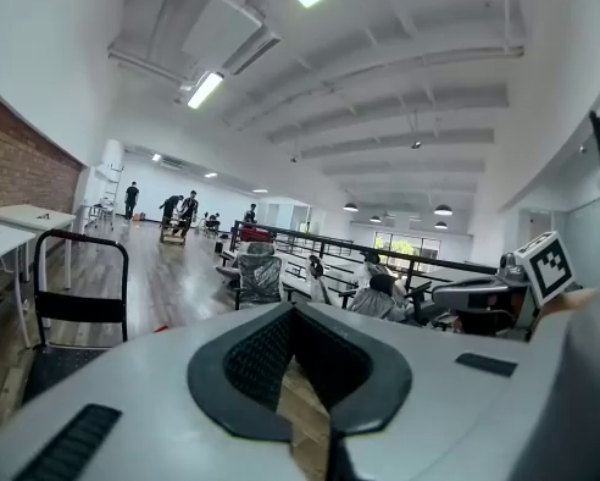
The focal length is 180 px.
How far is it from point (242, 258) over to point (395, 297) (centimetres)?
That's roughly 162.2 cm.
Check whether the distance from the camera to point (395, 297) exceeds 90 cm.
yes
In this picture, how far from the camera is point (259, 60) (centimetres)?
It's roughly 193.0 cm from the lens.
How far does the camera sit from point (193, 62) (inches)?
70.4 in from the camera.
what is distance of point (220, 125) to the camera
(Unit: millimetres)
3765 mm from the camera.
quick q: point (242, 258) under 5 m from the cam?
yes
